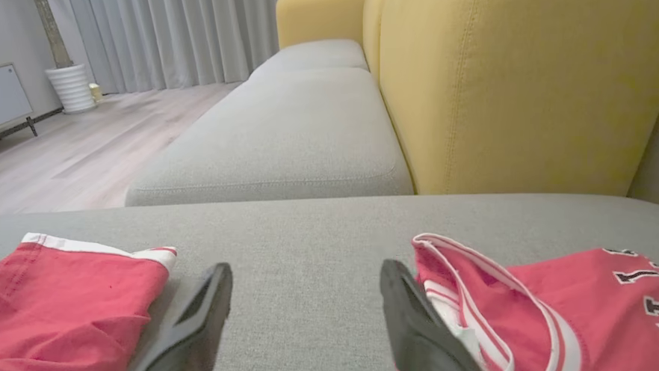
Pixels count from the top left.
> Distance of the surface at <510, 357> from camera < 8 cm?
No
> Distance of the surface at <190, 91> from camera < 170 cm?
No
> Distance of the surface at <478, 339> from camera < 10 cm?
No
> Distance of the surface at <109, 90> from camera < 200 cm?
No
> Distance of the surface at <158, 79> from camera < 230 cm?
No
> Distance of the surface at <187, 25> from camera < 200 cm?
No
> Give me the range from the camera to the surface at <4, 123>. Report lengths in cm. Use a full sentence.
The surface at <4, 123> appears at a camera distance of 227 cm.
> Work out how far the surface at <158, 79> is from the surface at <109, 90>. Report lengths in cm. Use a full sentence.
The straight-line distance between the surface at <158, 79> and the surface at <109, 90> is 58 cm.
